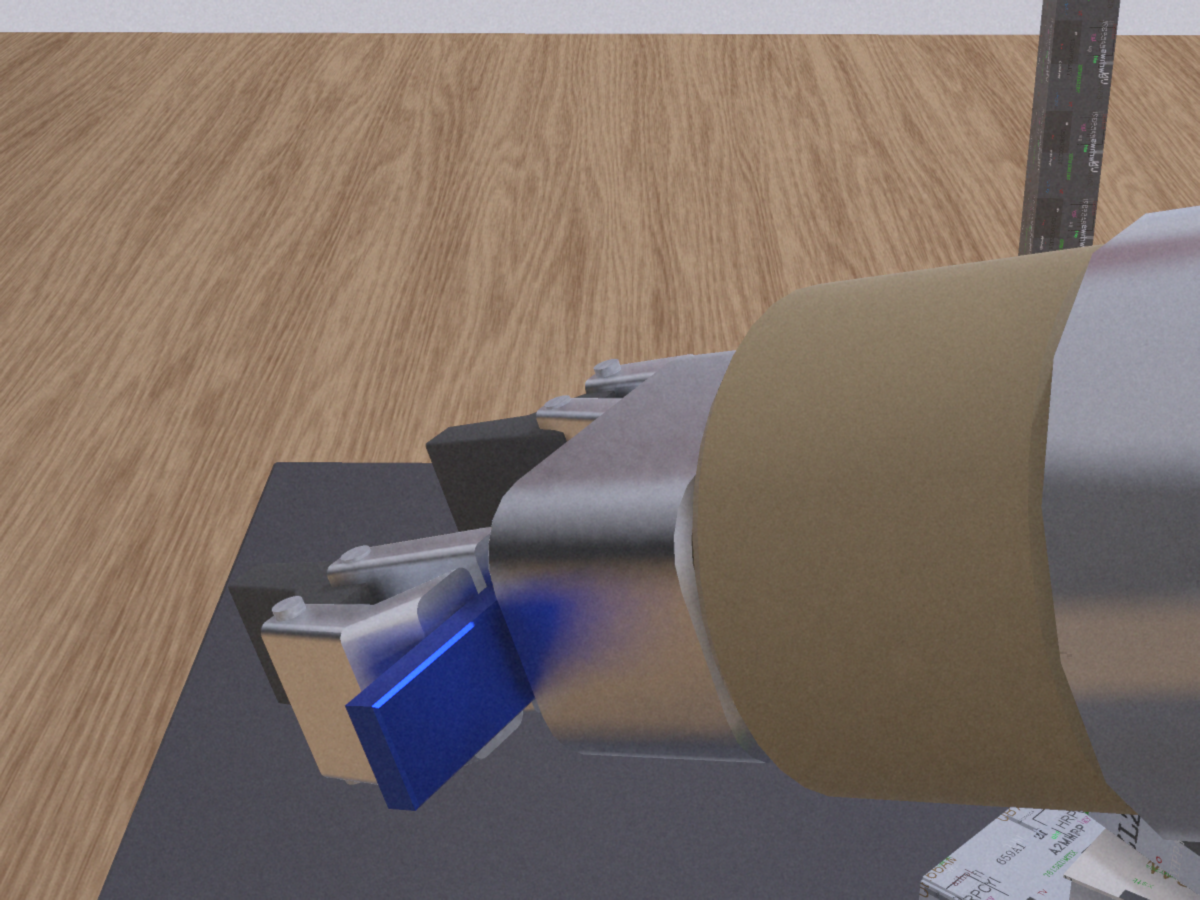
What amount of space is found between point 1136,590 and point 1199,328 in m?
0.028

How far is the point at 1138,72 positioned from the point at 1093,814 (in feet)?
13.169

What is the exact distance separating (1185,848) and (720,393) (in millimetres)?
287

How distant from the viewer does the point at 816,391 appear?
227 millimetres

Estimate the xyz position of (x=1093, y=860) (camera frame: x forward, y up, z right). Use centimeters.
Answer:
(48.2, -10.5, 12.6)

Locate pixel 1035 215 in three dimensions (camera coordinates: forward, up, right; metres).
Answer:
(1.662, 0.206, 0.382)

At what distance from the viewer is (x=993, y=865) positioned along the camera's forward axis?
562 millimetres

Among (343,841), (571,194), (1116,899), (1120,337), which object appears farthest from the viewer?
(571,194)

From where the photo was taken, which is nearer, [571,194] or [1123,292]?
[1123,292]

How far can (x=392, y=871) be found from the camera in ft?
1.929

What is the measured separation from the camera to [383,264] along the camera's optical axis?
307.0 centimetres

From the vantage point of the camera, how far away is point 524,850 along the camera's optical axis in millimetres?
598

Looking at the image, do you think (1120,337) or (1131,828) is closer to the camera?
(1120,337)

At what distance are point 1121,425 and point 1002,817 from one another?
1.345 feet

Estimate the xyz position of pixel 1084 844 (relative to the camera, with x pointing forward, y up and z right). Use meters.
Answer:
(0.571, -0.119, 0.146)

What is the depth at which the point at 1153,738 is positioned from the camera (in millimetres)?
201

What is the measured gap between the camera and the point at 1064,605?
200mm

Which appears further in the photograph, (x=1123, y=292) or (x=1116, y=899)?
(x=1116, y=899)

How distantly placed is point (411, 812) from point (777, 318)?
1.332ft

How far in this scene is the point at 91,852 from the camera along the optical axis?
165.9cm

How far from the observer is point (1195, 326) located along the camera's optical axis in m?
0.196

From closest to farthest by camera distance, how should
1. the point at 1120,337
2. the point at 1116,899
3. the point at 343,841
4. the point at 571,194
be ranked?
the point at 1120,337
the point at 1116,899
the point at 343,841
the point at 571,194

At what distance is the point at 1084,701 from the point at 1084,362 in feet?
0.119
